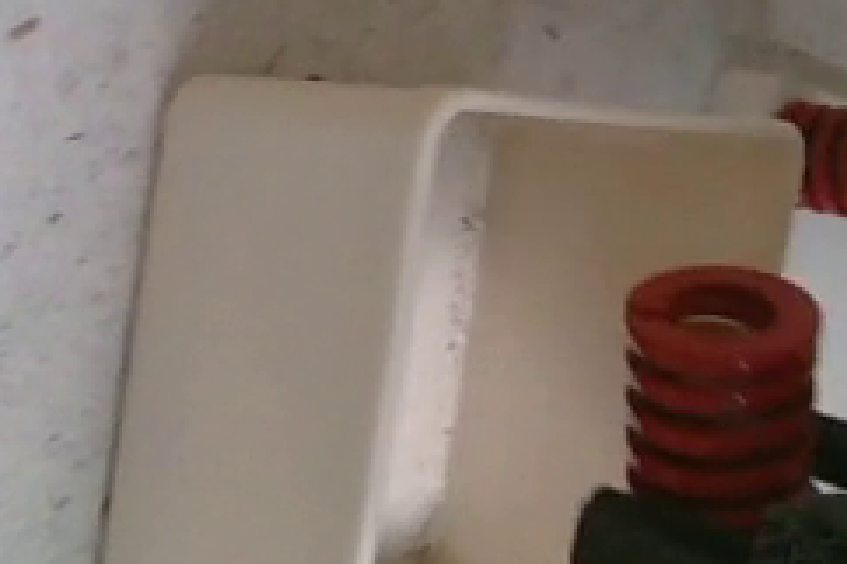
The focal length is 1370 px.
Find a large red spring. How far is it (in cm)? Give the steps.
Location: (719, 394)
Edge pixels: (722, 267), (722, 523)
Span in the image = 523 - 267 = 256 px
Real span ≈ 3.8 cm
Depth = focal length · real span / span in the image = 1370 · 3.8 / 256 = 20.3 cm
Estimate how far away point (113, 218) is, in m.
0.247
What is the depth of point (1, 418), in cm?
23.7
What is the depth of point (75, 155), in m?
0.240
